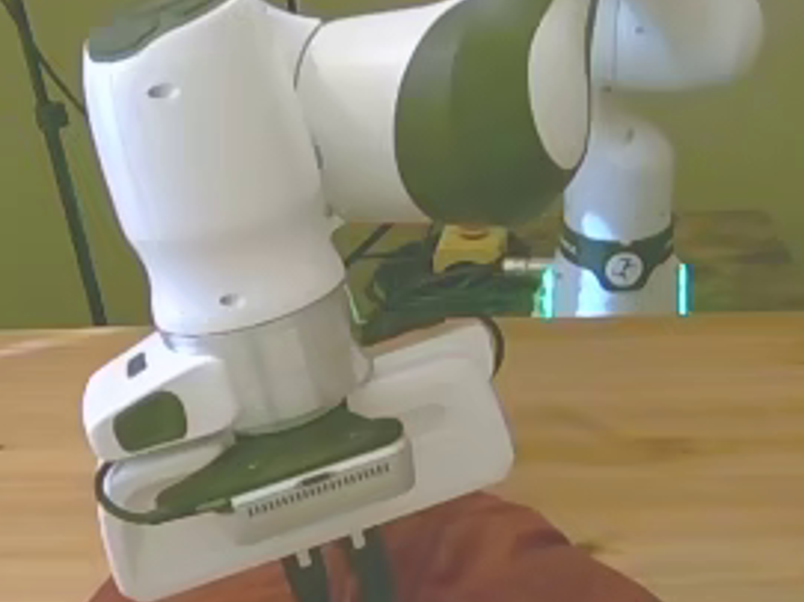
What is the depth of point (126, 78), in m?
0.442
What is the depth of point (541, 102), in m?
0.472
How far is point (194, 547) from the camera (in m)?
0.537
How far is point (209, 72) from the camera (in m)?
0.441
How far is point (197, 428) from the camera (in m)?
0.498
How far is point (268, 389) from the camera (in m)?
0.492
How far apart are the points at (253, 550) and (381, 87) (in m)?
0.221
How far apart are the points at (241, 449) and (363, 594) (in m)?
0.106
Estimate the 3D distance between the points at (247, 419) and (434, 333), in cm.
10.3
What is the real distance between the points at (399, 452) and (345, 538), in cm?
5.4
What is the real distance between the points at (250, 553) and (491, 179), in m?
0.210
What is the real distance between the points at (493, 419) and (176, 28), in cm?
22.9
